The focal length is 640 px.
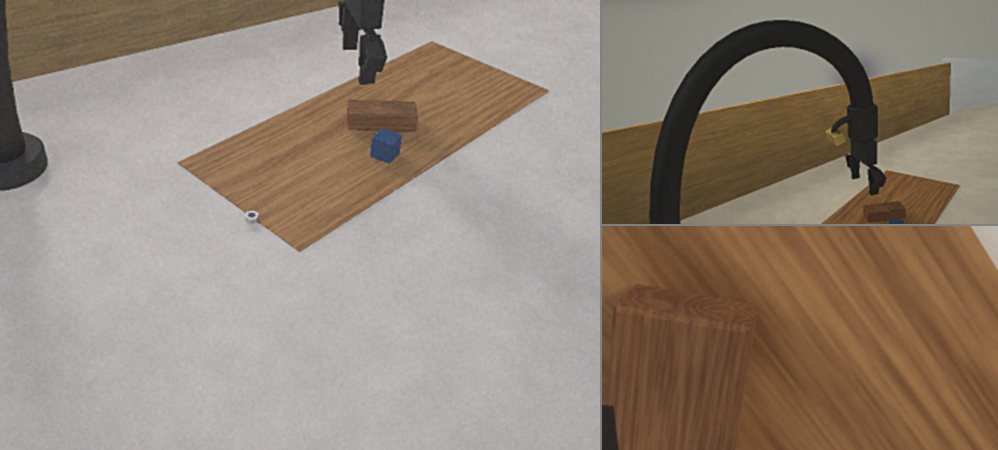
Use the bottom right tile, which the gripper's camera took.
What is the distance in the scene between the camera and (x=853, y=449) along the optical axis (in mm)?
201

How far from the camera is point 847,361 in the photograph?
0.628 feet

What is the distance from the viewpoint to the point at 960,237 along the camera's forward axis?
0.589 feet

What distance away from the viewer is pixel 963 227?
179mm

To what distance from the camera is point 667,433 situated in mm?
172

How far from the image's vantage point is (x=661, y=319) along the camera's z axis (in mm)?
162

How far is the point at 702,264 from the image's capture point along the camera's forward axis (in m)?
0.183

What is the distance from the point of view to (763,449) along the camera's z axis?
0.201 meters
